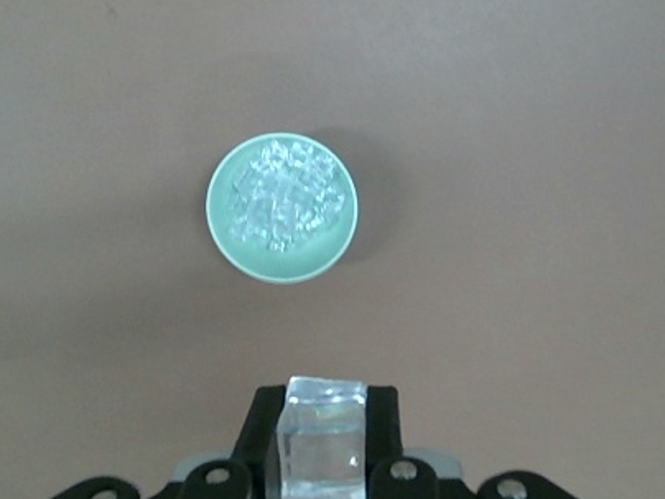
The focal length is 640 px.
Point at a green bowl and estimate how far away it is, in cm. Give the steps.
Pixel: (285, 211)
Endpoints: (206, 208), (358, 208)
Span in pixels = 358 - 206 = 152 px
Actual span ≈ 13.6 cm
Distance = focal length × actual span / span in pixels = 640 × 13.6 / 152 = 57.3 cm
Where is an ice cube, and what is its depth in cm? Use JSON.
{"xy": [326, 448], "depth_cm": 15.7}
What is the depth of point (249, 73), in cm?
59.8
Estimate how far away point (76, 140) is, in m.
0.605
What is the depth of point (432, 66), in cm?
59.8
